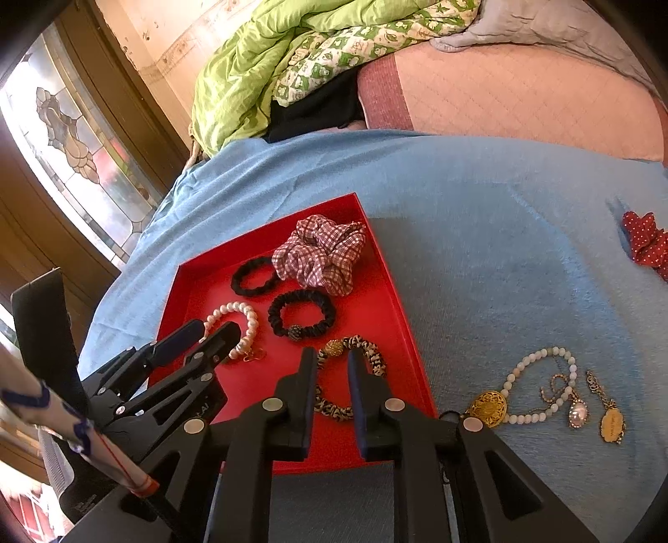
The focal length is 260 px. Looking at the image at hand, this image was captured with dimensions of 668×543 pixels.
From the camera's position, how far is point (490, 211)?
0.722ft

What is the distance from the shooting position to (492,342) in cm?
15.2

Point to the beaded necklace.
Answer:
(538, 388)

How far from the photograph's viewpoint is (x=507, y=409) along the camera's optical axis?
121 millimetres

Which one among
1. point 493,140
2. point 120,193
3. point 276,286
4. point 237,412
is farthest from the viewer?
point 120,193

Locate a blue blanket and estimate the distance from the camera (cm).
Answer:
(480, 200), 23.4 cm

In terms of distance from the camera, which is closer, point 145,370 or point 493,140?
point 145,370

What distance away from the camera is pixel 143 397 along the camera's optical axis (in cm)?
10.3

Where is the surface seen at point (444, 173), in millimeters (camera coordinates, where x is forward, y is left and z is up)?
(283, -149, 147)

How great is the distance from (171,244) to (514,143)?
603mm

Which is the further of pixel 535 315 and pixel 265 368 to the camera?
pixel 265 368

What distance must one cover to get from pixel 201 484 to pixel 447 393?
15.0 centimetres

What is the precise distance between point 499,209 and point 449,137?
0.223 m

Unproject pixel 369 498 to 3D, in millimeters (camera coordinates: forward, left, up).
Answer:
(119, -25, -131)

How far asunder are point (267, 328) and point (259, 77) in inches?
22.13

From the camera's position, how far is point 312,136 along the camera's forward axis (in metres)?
0.431

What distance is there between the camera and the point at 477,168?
0.882ft

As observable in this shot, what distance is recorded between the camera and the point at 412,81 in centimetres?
33.2

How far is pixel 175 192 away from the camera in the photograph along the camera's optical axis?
23.45 inches
